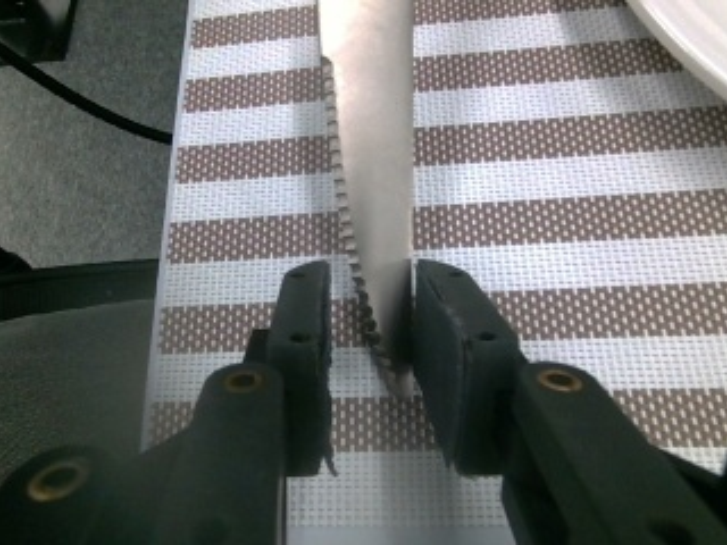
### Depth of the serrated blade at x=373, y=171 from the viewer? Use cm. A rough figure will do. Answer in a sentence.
In camera coordinates, the serrated blade at x=373, y=171 has a depth of 10 centimeters.

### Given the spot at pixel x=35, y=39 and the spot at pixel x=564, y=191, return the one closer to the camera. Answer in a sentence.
Of the spot at pixel x=564, y=191 and the spot at pixel x=35, y=39, the one nearer the lens is the spot at pixel x=564, y=191.

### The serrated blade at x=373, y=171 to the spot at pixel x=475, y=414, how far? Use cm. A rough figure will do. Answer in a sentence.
The serrated blade at x=373, y=171 and the spot at pixel x=475, y=414 are 5 centimeters apart.

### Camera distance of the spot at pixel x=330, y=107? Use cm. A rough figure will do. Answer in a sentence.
The scene depth at the spot at pixel x=330, y=107 is 10 centimeters.

